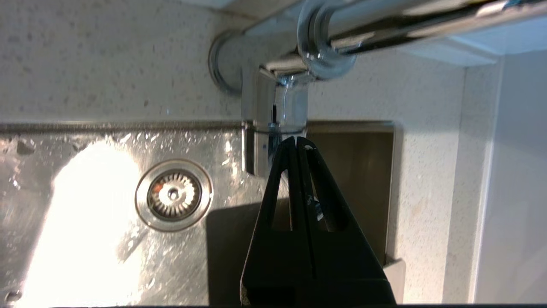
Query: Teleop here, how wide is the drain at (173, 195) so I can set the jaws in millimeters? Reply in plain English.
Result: I'd put it at 109 mm.
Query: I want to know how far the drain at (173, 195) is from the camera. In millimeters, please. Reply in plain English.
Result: Roughly 416 mm from the viewpoint.
